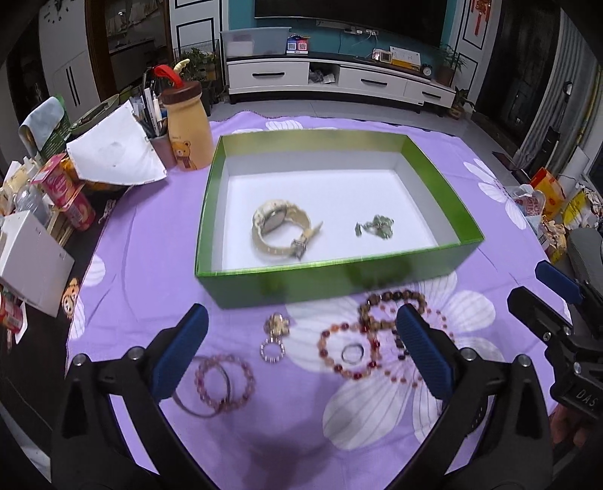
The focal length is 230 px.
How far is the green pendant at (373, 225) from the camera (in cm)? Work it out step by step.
Physical size ~ 4.6 cm
Endpoints: (356, 224), (392, 228)
Size in pixels = sqrt((392 - 356)**2 + (228 - 224)**2) = 36 px
Distance from the camera = focal length * physical size / size in pixels = 230 * 4.6 / 36 = 29.4 cm
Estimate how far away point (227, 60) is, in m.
1.233
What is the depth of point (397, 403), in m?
0.161
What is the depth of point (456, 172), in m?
0.390
